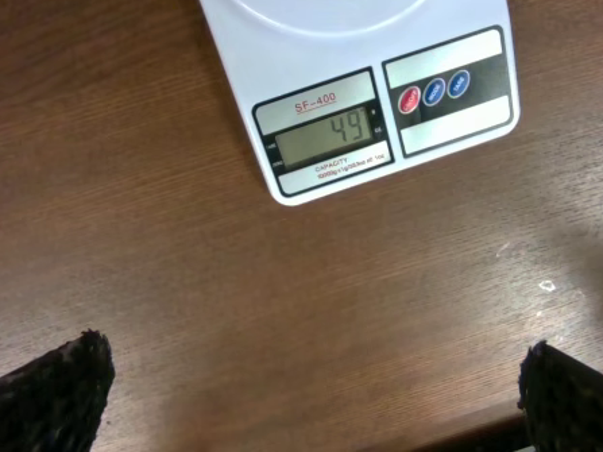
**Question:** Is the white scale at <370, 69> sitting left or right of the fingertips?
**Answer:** Right.

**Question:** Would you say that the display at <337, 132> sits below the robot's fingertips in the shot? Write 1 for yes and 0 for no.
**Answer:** 0.

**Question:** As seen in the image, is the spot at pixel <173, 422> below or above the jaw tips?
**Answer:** Below.

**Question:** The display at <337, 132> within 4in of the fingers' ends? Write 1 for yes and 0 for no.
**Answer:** 0

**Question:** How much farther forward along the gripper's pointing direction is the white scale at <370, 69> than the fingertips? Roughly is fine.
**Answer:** 7in.

